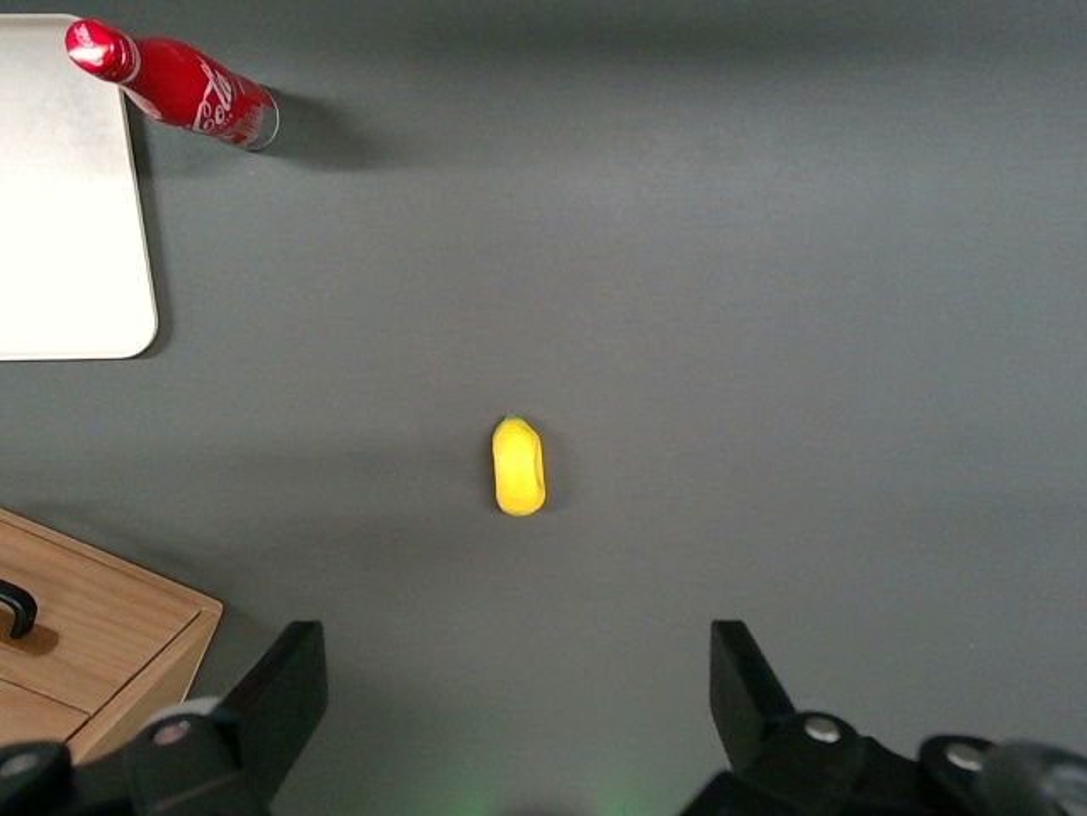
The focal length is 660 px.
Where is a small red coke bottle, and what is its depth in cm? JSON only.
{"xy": [175, 84], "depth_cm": 40.0}
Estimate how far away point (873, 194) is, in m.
0.553
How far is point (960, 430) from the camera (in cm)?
60.1
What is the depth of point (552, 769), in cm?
66.9
